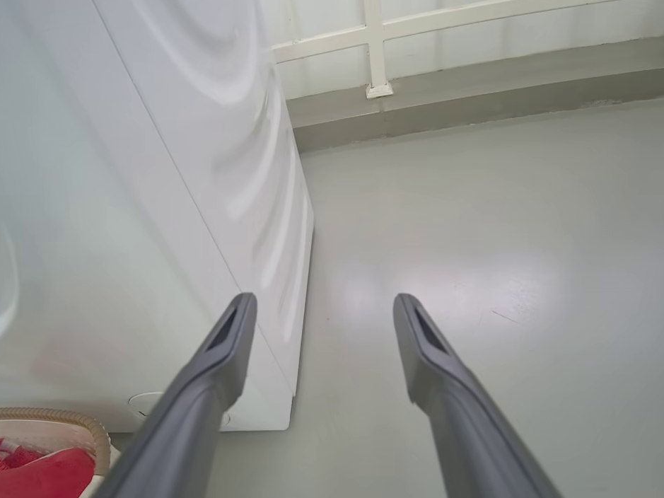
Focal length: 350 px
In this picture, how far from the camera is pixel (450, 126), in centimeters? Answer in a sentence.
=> The depth of pixel (450, 126) is 107.2 cm.
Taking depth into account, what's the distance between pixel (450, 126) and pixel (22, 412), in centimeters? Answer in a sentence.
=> Pixel (22, 412) lies at a distance from pixel (450, 126) of about 113.6 cm.
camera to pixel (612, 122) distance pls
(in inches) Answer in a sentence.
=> Seen from the camera, pixel (612, 122) lies at a depth of 36.9 in.
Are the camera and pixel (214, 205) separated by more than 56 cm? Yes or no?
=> no
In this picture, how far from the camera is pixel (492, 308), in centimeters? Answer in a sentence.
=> In camera coordinates, pixel (492, 308) has a depth of 55.9 cm.
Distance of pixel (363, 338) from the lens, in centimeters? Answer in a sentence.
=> In camera coordinates, pixel (363, 338) has a depth of 55.0 cm.
